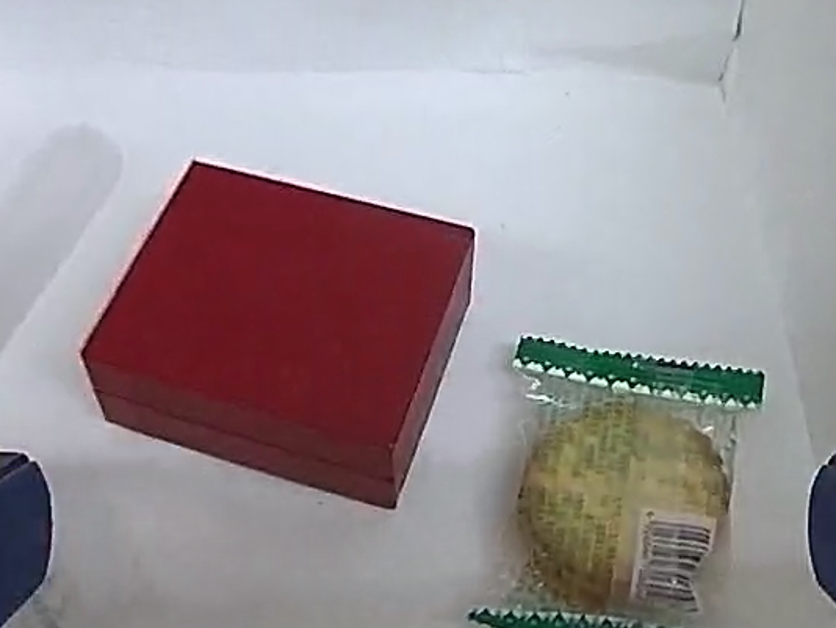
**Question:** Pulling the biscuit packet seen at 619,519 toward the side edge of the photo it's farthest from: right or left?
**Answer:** left

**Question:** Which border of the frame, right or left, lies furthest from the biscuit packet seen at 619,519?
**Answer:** left

